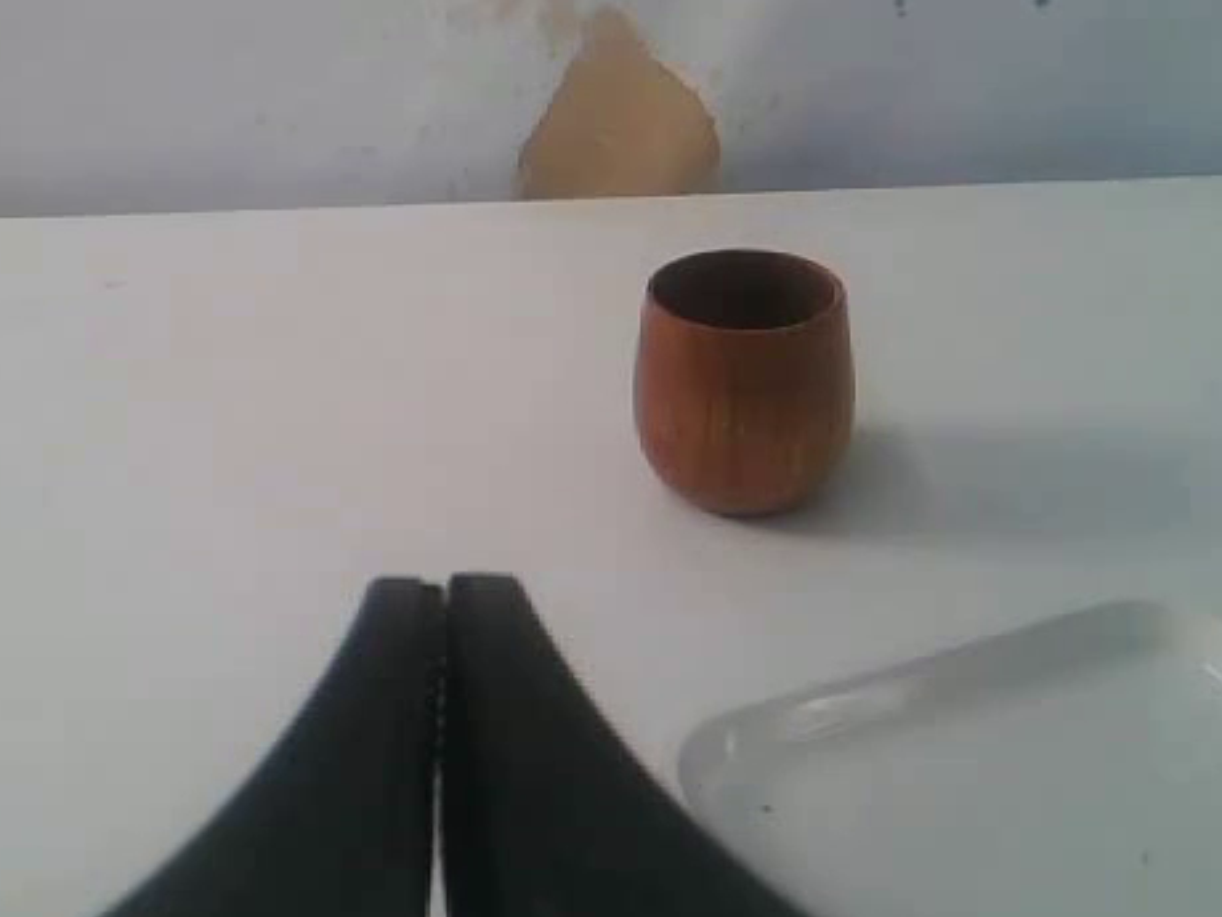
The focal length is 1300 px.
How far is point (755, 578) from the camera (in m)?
0.424
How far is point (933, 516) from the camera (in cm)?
44.3
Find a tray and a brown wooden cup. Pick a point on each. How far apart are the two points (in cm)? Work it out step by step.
Tray: pixel (1024, 812), depth ≈ 34.1 cm
Brown wooden cup: pixel (747, 378), depth ≈ 41.4 cm
Difference across the image ≈ 11.9 cm
Depth difference = 41.4 - 34.1 = 7.3 cm
Total distance = √(difference across the image² + depth difference²) = √(11.9² + 7.3²) = 14.0 cm
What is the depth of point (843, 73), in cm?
67.7
